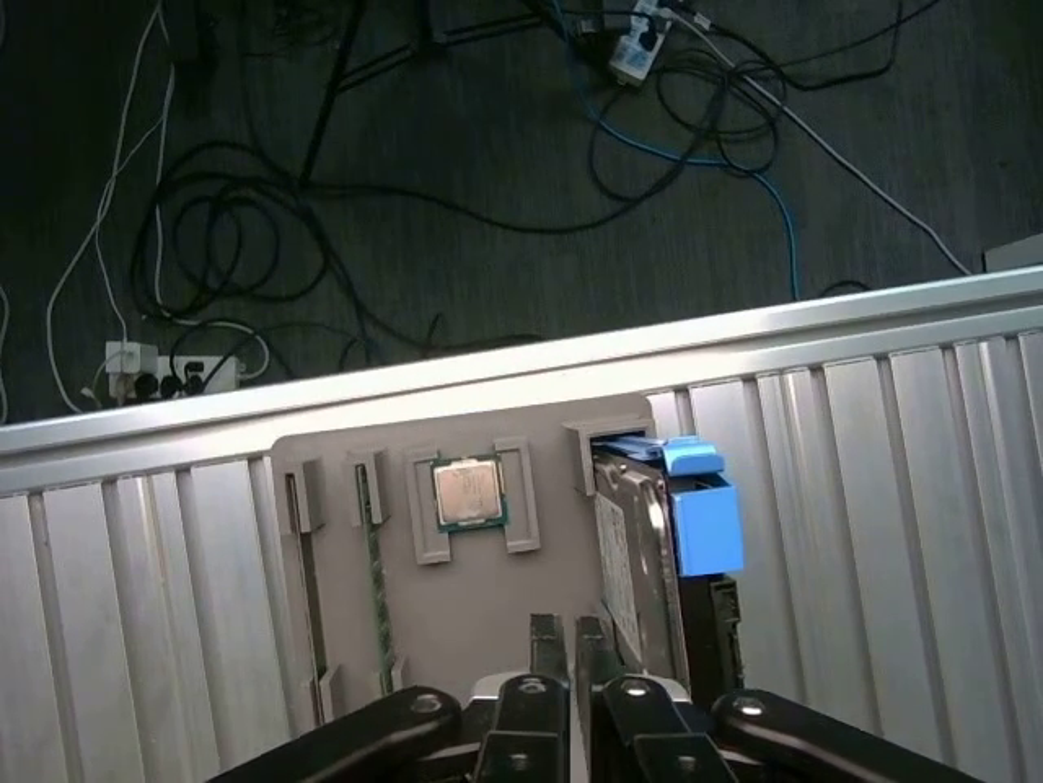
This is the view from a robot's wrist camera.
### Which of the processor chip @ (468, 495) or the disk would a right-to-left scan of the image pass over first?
The disk

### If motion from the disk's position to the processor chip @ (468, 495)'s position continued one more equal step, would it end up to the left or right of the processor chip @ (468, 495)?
Left

